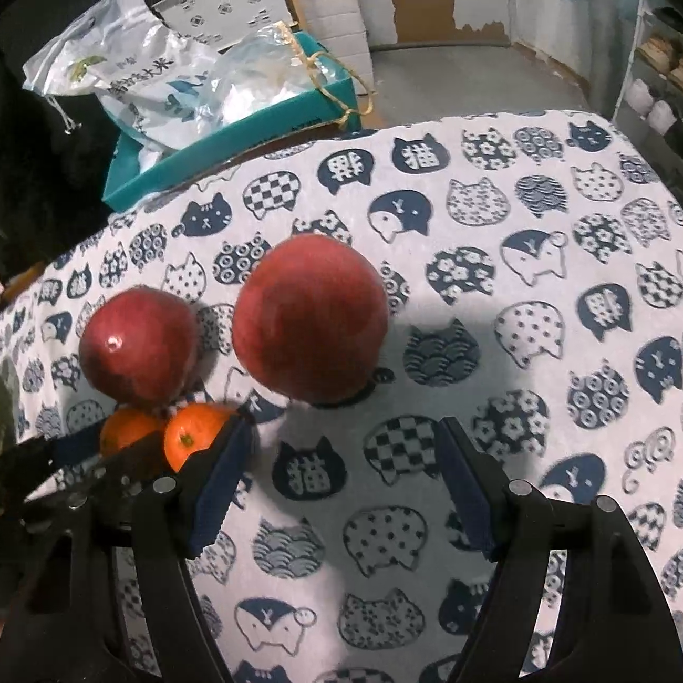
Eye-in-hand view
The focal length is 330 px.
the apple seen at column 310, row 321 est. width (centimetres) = 6
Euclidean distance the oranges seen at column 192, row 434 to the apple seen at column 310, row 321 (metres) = 0.08
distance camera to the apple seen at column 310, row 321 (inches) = 4
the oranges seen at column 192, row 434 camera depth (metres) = 0.13
